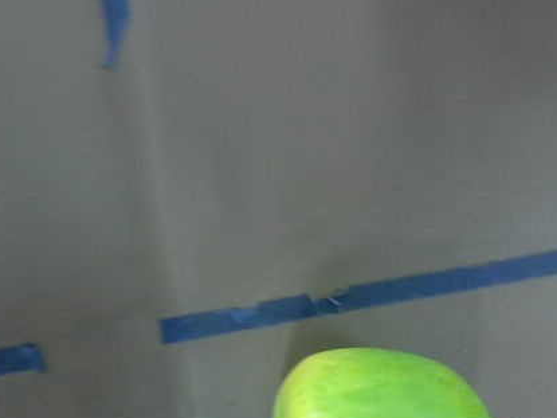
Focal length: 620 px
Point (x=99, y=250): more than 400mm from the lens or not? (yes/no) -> no
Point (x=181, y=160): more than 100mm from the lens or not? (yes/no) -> yes
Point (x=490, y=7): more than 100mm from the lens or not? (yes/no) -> yes
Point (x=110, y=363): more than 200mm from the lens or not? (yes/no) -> yes
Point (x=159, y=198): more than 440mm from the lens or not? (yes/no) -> no
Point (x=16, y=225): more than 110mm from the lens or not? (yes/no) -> yes
